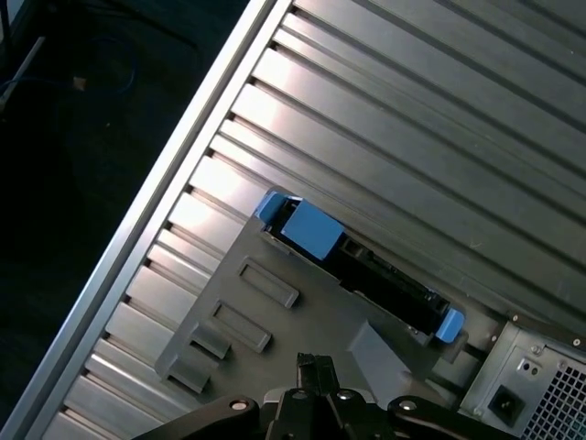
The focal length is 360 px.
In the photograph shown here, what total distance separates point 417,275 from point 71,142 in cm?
124.1

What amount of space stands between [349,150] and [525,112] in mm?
173

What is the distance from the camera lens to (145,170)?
1182mm

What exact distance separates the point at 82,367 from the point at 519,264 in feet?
1.397

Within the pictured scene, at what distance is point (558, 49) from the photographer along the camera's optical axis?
0.343 meters

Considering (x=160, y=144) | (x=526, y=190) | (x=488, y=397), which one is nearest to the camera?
(x=488, y=397)

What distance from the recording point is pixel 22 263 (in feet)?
3.882

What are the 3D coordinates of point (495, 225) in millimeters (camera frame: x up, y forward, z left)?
(-1, 342, -193)

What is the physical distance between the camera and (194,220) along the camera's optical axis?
341 millimetres

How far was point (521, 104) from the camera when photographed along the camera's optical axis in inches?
13.50

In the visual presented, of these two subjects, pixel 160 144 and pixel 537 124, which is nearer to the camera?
pixel 537 124

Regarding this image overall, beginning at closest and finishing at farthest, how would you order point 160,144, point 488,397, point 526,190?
point 488,397, point 526,190, point 160,144

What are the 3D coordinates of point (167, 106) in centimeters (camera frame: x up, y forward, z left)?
(38.6, 118.4, 41.5)

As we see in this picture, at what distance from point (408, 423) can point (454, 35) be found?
1.183ft

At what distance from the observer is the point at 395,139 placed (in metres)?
0.343

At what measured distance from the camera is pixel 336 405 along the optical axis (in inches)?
4.20

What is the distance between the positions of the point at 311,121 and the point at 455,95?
0.458 ft

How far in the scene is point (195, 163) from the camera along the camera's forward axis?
1.119ft

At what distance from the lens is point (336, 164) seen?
1.123 ft

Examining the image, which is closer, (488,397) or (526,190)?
(488,397)

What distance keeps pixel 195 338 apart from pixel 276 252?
10.2 centimetres

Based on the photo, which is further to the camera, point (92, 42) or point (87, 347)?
point (92, 42)

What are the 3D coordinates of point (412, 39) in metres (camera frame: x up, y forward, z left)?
(0.176, 0.343, -0.114)
